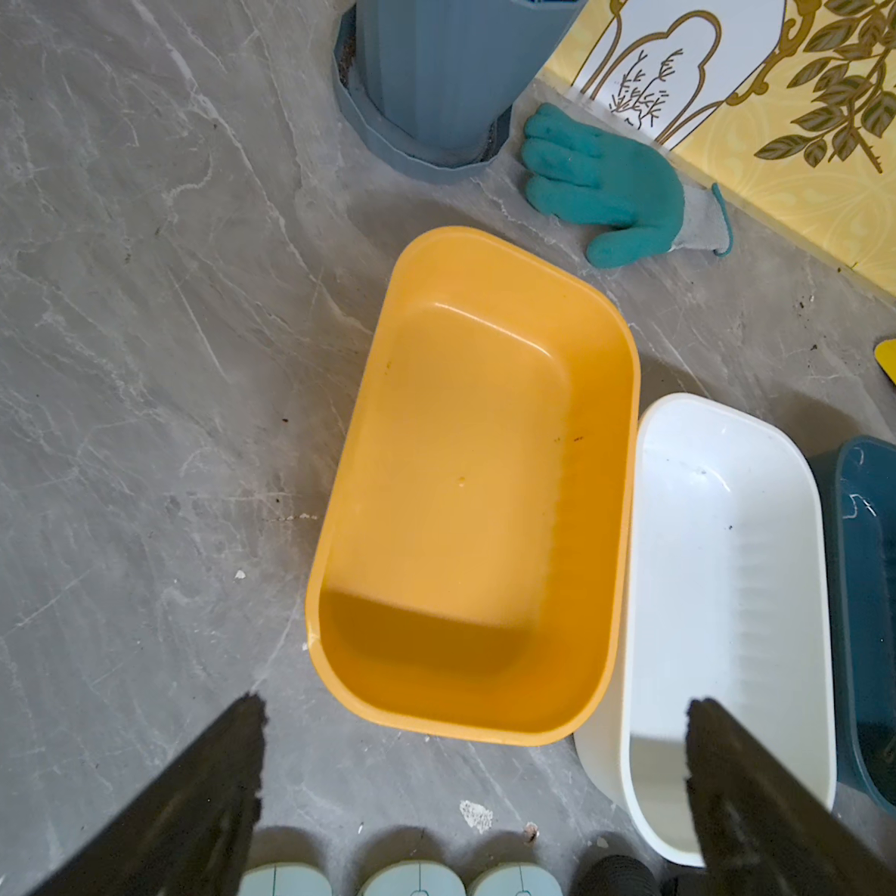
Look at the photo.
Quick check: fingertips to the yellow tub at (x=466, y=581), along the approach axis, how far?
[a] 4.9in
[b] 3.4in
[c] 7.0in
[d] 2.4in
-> c
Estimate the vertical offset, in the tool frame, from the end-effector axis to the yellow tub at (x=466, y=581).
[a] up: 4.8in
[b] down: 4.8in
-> b
